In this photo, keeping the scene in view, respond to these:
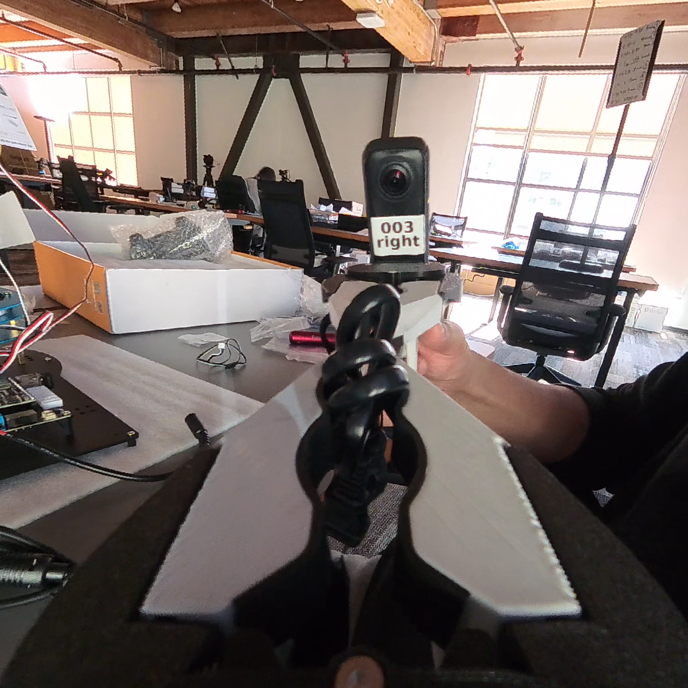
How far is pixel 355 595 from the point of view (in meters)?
0.236

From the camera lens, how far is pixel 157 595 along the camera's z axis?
6.2cm

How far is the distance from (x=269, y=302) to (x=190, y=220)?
0.231 m

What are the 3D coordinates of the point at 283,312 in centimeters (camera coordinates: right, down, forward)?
(-10.7, -4.7, 80.2)

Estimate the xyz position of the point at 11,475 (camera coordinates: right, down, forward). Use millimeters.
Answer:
(-214, 88, 284)

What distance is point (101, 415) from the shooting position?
1.223ft

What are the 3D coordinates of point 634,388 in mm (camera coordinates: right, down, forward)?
(281, 46, 406)

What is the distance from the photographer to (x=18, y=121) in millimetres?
1460

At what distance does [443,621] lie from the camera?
6.5 cm

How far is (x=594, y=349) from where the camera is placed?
2.200m

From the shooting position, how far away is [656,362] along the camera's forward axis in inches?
150.37

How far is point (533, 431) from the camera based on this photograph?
0.403m

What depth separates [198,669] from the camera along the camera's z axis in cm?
5.3
